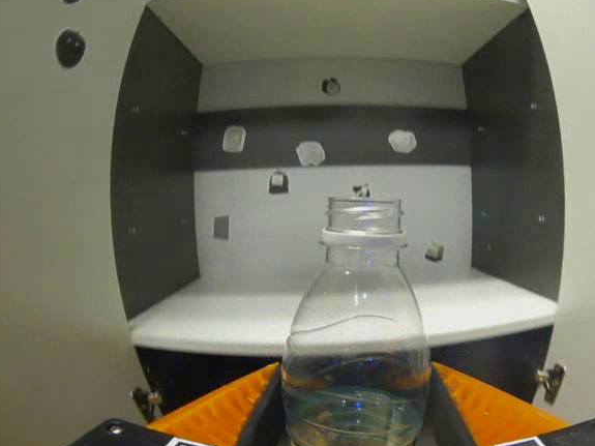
Along the viewing direction, how far away is the cabinet located at (x=336, y=156) in millimetres? Format: JSON
Answer:
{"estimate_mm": 541}
What's the camera depth reading for the bottle located at (x=355, y=382) in millimetres? Format: JSON
Answer:
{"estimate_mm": 100}
For the surface at (x=224, y=297) and the surface at (x=377, y=260), which is farther from the camera? Format: JSON
Answer:
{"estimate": "surface at (x=224, y=297)"}
What's the distance to the surface at (x=206, y=63) from the camera position in millimetres? Format: JSON
Answer:
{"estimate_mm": 541}
Along the viewing direction, how far away is the surface at (x=389, y=357) in millimetres? Format: JSON
Answer:
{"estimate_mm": 102}
What's the z-distance of the surface at (x=438, y=253) from the camera in millimetres? Format: JSON
Answer:
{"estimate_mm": 544}
For this image, is the camera closer to the surface at (x=303, y=127) or not, when compared with the surface at (x=468, y=284)? Format: JSON
Answer:
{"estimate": false}
If I drew a straight line from the bottle located at (x=355, y=382) to the cabinet located at (x=336, y=156), how long would it be in millimetres? Format: JSON
Answer:
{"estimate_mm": 482}
